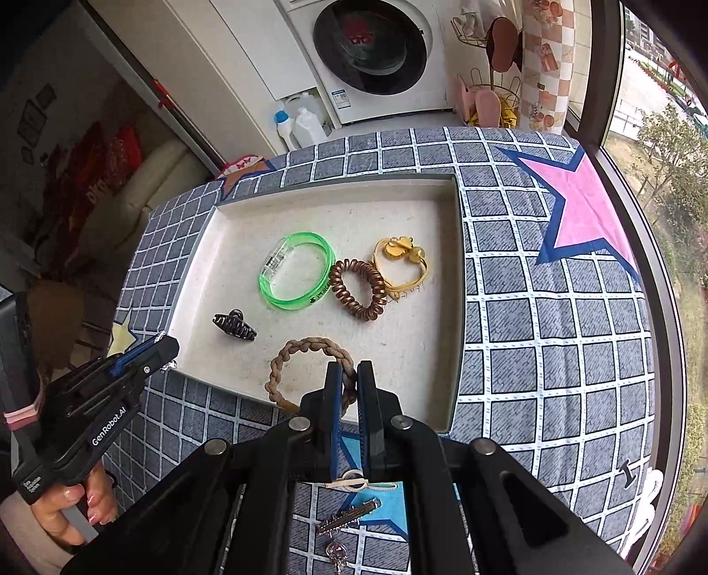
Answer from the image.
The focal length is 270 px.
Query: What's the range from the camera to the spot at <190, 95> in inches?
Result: 27.2 inches
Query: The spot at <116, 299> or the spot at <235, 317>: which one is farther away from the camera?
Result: The spot at <116, 299>
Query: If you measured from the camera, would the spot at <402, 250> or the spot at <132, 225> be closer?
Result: The spot at <402, 250>
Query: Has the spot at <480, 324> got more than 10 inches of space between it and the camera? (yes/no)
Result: No
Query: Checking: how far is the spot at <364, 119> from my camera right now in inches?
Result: 47.3 inches
